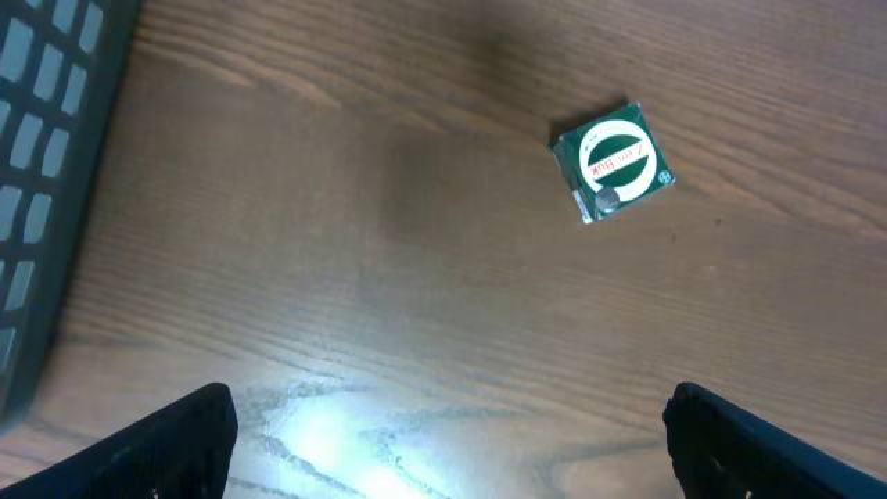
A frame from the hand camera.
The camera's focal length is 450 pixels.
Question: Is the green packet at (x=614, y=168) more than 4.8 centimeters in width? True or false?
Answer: true

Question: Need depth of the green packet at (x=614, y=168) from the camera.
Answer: Approximately 305 millimeters.

